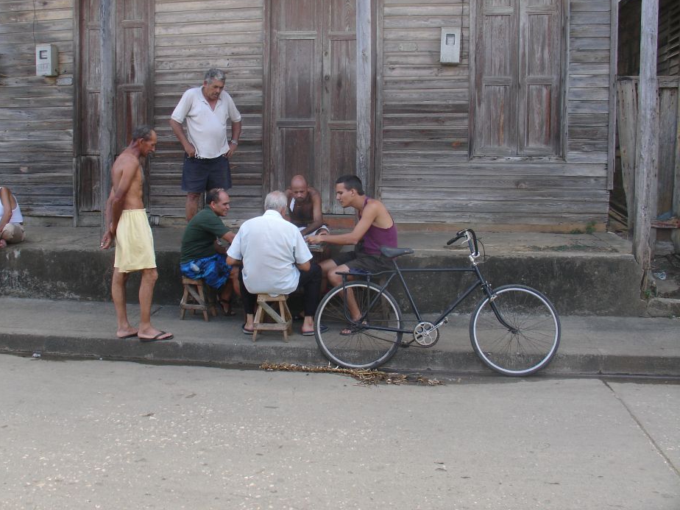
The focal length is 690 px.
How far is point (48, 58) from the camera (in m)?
8.766
